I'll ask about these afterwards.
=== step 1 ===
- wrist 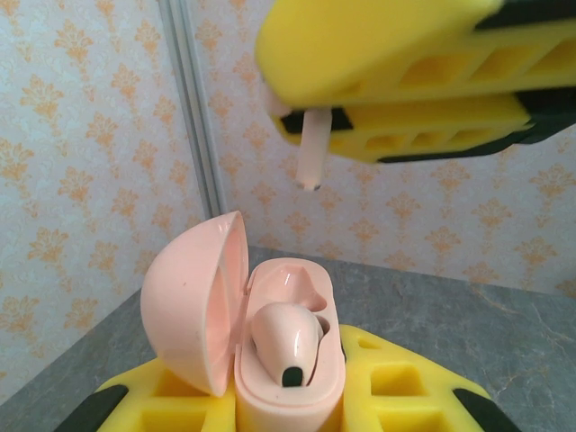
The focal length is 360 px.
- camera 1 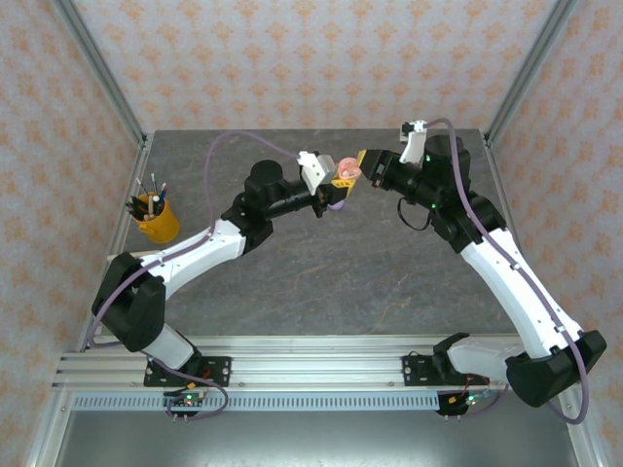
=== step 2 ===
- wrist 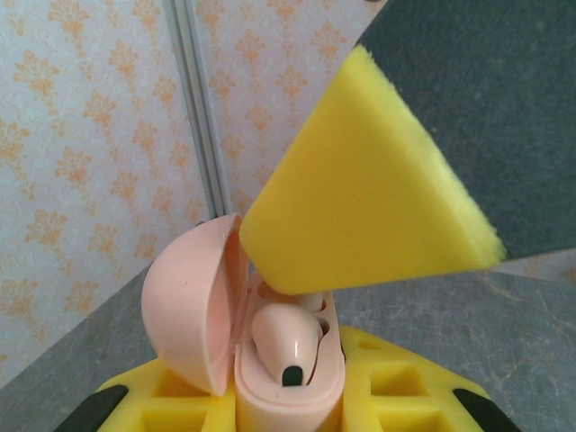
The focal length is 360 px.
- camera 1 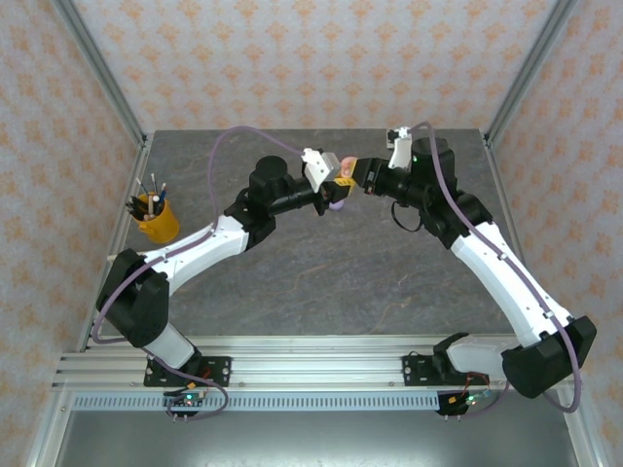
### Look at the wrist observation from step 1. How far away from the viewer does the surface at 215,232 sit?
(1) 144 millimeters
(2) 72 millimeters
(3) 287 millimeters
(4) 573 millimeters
(2) 72 millimeters

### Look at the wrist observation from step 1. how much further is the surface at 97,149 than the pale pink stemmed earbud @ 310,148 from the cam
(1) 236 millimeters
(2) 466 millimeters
(2) 466 millimeters

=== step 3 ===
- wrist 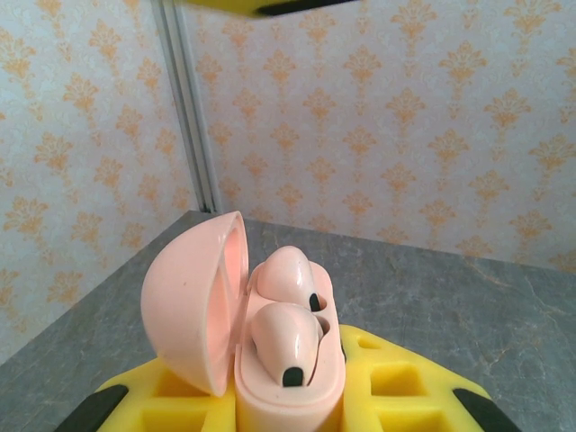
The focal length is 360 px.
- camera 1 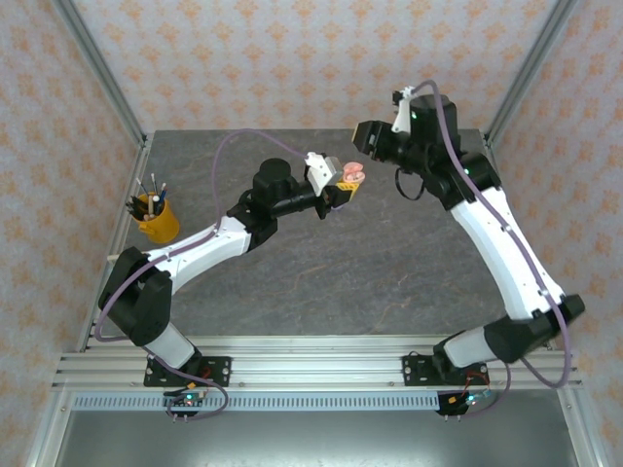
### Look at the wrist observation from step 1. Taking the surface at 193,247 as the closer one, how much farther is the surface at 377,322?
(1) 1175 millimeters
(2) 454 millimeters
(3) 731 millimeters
(2) 454 millimeters

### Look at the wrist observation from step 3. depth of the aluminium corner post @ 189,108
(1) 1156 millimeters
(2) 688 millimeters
(2) 688 millimeters

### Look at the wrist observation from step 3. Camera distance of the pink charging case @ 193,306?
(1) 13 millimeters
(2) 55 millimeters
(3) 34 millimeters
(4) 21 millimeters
(2) 55 millimeters

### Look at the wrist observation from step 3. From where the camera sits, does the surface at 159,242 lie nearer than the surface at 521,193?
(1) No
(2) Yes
(1) No

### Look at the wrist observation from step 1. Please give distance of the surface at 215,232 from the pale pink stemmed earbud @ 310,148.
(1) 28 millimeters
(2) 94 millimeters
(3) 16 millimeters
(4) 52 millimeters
(1) 28 millimeters

